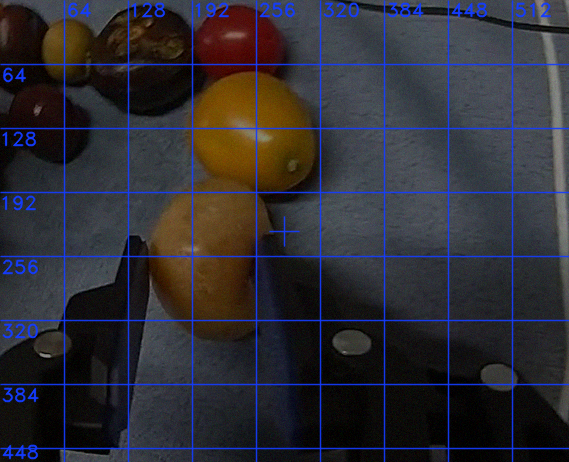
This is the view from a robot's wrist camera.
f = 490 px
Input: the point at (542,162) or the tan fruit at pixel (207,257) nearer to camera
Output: The tan fruit at pixel (207,257).
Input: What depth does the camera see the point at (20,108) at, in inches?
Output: About 6.5 in.
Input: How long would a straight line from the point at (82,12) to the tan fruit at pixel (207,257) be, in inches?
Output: About 6.3 in.
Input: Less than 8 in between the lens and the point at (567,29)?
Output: Yes.
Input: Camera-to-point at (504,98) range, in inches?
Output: About 6.1 in.
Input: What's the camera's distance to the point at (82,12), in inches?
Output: About 7.9 in.
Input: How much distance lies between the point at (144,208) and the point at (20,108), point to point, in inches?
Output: About 2.6 in.
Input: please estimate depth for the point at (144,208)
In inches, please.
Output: About 6.6 in.
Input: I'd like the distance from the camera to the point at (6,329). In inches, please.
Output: About 6.3 in.
